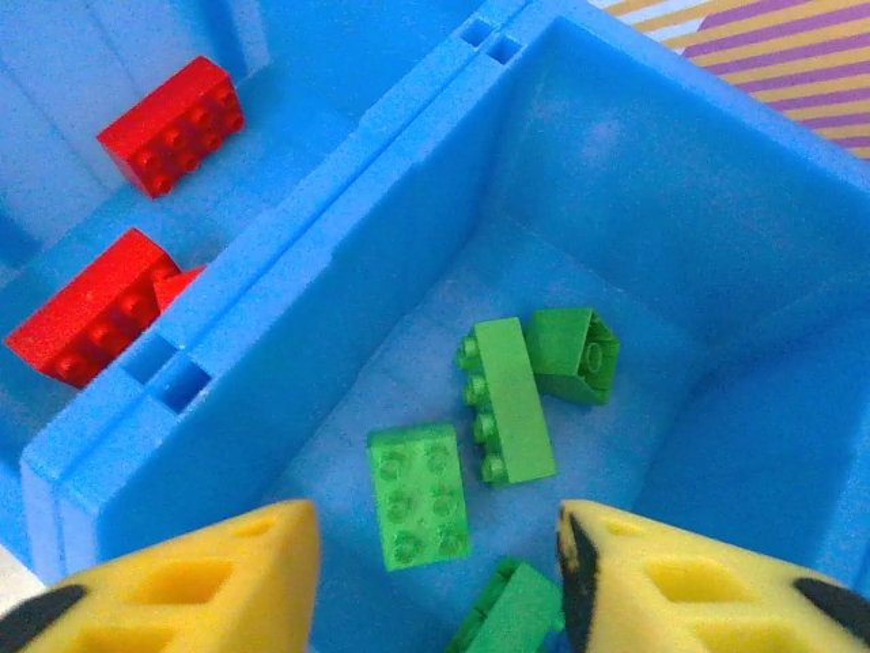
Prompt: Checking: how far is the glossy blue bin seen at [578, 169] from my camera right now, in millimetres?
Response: 210 millimetres.

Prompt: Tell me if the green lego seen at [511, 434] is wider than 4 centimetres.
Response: No.

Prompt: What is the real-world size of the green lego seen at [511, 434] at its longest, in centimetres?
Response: 6 centimetres.

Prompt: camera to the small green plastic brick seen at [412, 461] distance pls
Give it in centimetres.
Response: 18 centimetres.

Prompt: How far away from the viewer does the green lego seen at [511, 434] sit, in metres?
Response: 0.20 metres.

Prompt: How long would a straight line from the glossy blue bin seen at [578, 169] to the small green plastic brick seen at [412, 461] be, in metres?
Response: 0.13 metres.

